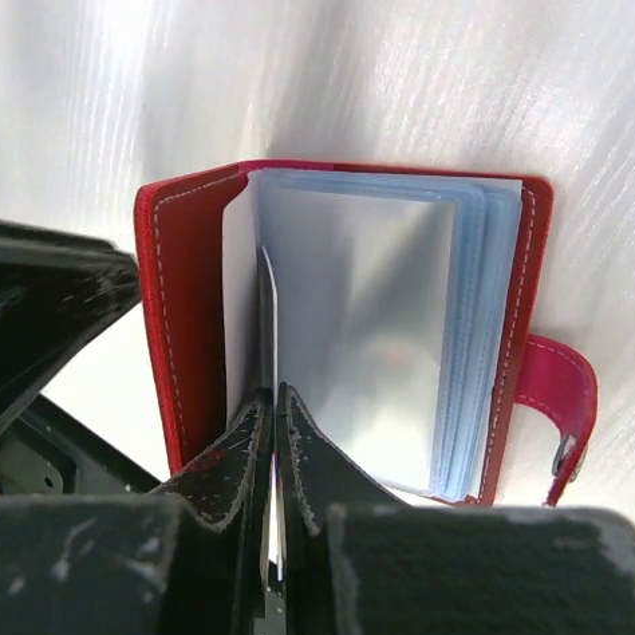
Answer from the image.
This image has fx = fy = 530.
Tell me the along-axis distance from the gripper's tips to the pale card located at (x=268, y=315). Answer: About 1.0 inches
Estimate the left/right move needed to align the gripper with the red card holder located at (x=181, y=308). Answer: 0.7 inches to the left
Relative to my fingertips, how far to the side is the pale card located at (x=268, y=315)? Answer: 0.1 inches to the left
